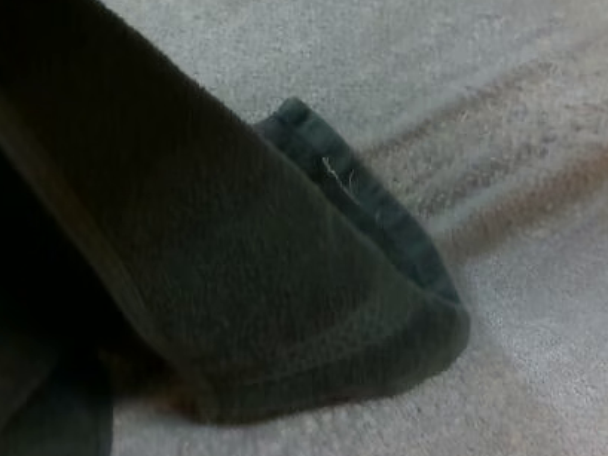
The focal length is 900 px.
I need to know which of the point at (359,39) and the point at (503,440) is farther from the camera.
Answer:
the point at (359,39)
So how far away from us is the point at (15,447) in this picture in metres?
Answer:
about 0.352 meters
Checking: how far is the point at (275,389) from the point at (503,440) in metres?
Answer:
about 0.104 meters
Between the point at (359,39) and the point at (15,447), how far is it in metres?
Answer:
about 0.285 meters
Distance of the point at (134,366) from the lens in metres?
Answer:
about 0.392 meters
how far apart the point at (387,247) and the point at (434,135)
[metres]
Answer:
about 0.079 meters
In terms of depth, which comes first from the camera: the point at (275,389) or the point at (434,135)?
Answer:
the point at (275,389)
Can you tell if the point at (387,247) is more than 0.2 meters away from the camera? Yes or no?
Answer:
yes
